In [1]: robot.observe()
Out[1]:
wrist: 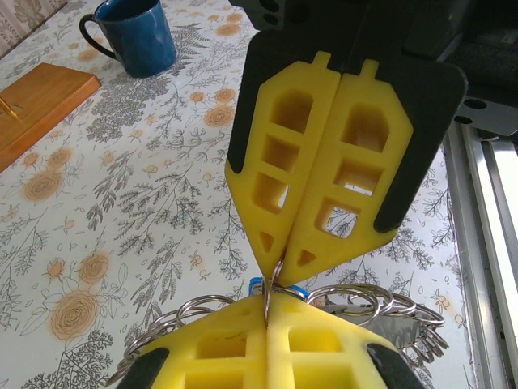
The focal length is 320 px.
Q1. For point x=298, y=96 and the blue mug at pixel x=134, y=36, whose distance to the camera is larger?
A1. the blue mug at pixel x=134, y=36

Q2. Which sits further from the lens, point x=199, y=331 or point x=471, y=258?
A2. point x=471, y=258

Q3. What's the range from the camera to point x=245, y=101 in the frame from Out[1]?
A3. about 8.5 cm

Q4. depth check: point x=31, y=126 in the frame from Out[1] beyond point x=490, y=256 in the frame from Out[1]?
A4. yes

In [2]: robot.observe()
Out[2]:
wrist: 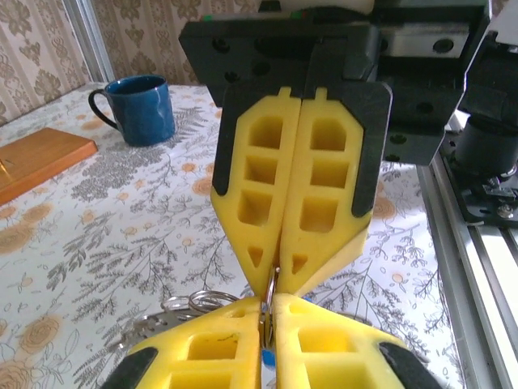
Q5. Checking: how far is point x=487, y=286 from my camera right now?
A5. about 26.5 cm

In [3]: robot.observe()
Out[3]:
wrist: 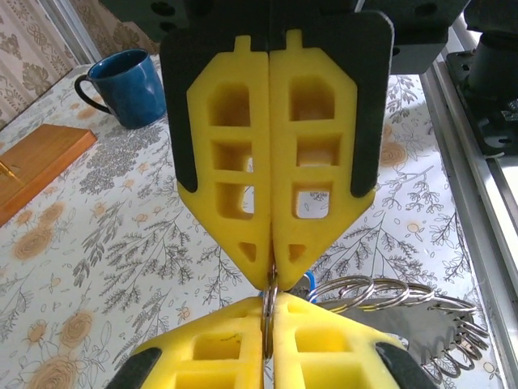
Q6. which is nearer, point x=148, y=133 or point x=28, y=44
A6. point x=148, y=133

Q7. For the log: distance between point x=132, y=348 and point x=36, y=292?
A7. about 13.4 cm

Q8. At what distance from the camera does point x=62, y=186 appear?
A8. about 41.3 cm

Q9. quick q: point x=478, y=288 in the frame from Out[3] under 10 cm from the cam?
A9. no

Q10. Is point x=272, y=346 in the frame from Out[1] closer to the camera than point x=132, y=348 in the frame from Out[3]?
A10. yes

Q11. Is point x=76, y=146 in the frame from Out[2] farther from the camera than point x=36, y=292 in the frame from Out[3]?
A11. yes

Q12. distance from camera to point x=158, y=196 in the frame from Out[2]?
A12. about 38.4 cm

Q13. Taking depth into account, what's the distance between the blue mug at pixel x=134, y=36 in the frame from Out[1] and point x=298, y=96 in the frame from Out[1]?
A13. about 41.7 cm

